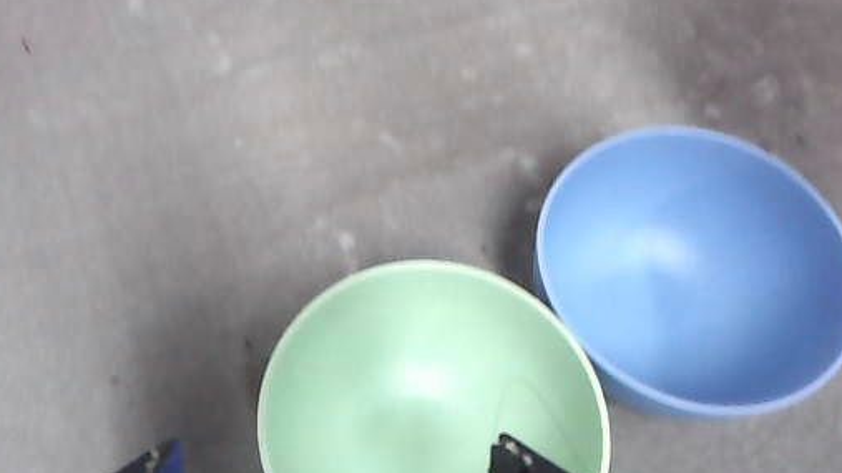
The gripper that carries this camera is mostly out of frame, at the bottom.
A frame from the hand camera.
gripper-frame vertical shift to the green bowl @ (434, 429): 12.4 cm down
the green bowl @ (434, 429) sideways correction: 5.0 cm to the right
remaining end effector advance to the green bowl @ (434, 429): 23.1 cm
